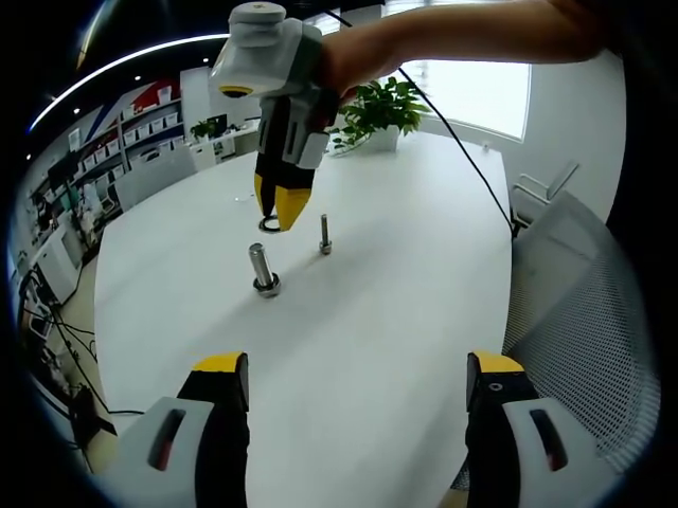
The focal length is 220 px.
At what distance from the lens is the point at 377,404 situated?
168 mm

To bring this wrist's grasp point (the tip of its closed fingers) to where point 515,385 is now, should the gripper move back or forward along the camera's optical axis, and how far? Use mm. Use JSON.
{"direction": "back", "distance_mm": 50}

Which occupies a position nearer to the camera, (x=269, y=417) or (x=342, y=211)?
(x=269, y=417)

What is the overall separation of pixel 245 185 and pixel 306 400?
0.610m

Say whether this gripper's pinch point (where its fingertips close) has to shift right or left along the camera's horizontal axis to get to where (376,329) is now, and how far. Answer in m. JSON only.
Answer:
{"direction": "right", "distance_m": 0.027}

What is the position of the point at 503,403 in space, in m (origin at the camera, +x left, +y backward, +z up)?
(-0.060, -0.057, -0.055)

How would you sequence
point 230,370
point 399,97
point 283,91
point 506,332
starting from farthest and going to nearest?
point 399,97 → point 506,332 → point 283,91 → point 230,370

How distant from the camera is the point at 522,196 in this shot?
50.56 inches

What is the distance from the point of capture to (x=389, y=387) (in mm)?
180

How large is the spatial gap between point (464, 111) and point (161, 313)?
300.2cm

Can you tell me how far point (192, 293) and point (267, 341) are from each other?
0.490ft

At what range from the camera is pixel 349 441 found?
0.458 ft

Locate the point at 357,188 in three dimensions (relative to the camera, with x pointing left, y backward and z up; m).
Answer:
(-0.023, -0.549, 0.179)

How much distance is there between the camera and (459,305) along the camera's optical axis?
257 mm

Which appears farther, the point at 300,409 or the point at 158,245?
the point at 158,245

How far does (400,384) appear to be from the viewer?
18.2cm

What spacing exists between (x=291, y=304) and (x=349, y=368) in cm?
10.6

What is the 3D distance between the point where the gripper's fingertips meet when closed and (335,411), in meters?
0.089

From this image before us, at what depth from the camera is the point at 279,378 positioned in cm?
18.5

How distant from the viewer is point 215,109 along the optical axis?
10.147 feet

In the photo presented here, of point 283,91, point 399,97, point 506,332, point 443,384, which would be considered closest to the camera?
point 283,91

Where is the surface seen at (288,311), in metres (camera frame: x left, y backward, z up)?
(0.070, -0.250, -0.061)

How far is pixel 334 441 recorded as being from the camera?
0.458 feet

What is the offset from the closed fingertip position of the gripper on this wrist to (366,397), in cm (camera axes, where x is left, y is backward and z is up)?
(-1.2, -5.8, -6.5)

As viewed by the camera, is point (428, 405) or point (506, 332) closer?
point (428, 405)

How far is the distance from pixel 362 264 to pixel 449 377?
19.2 cm

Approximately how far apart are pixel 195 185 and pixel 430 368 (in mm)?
873
